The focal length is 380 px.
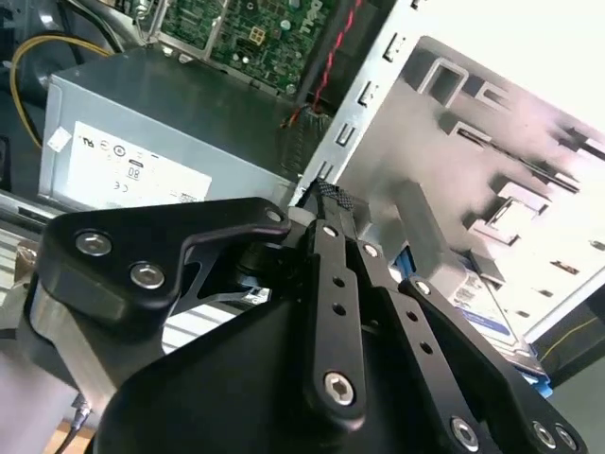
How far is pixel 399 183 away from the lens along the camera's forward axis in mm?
378

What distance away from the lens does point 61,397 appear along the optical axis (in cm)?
38.7

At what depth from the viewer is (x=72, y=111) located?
198 millimetres

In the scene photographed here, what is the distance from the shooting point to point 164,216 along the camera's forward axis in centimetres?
9.3

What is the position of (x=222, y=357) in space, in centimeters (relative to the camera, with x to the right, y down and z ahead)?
(-1.5, 2.5, 7.0)

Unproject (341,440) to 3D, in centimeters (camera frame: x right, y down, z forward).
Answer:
(0.7, 3.6, 6.2)

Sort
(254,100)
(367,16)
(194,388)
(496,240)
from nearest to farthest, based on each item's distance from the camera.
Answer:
(194,388) < (367,16) < (254,100) < (496,240)

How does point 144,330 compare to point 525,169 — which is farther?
point 525,169

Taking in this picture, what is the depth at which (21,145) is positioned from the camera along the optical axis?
270mm

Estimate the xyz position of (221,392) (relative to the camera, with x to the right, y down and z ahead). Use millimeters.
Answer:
(-14, 29, 63)

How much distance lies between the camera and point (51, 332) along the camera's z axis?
0.077 metres

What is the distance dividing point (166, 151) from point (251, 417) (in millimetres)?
177

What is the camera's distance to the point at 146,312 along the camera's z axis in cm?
6.9

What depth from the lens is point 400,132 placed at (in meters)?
0.350

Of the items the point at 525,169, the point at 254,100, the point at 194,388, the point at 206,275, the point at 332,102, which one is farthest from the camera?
the point at 525,169

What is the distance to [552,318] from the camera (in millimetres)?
473

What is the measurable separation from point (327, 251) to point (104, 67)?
0.196m

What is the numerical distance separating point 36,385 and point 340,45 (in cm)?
41.5

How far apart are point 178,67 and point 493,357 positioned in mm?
277

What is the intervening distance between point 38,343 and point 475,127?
35.8 centimetres

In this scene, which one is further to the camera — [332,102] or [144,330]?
[332,102]

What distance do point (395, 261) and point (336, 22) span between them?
0.860 feet
